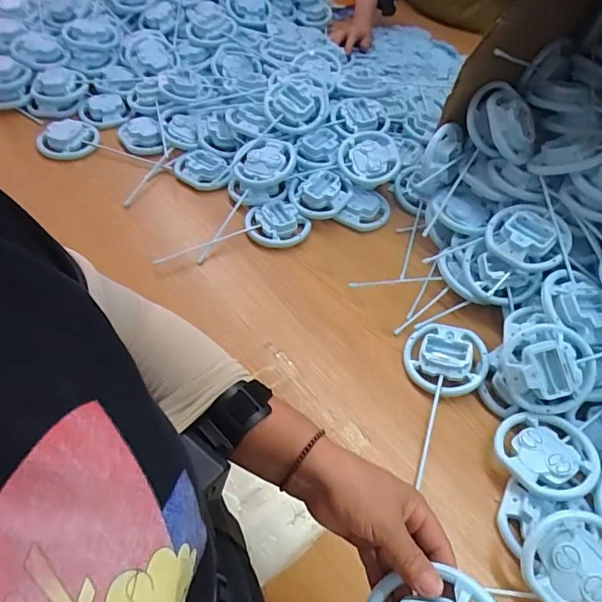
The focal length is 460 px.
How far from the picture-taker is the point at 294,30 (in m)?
1.113

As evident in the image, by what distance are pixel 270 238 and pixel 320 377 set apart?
24.7cm

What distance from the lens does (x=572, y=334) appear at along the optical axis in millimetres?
537

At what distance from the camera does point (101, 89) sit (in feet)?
3.069

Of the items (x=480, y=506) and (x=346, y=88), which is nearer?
(x=480, y=506)

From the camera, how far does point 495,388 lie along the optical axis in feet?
1.920

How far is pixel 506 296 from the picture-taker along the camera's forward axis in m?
0.635

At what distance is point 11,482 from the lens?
145 mm

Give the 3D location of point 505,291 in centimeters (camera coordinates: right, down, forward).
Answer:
(28.0, -1.4, 63.2)

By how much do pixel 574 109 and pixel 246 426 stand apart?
611mm

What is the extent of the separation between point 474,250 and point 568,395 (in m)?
0.226

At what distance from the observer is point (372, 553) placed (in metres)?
0.363

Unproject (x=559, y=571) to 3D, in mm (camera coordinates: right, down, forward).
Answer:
(245, 257, 440)

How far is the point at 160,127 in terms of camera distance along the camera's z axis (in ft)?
2.841

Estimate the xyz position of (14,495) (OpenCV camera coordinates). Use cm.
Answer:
(-8.9, 6.1, 14.4)

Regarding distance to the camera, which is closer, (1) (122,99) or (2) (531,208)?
(2) (531,208)

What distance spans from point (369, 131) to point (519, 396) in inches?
19.99

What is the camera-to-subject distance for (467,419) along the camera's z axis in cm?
57.3

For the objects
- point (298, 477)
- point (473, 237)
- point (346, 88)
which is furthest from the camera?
point (346, 88)

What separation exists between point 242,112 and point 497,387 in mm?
620

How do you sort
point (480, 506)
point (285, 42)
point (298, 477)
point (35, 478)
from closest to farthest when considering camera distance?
point (35, 478)
point (298, 477)
point (480, 506)
point (285, 42)

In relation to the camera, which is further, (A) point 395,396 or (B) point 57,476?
(A) point 395,396

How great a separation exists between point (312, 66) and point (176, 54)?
296 mm
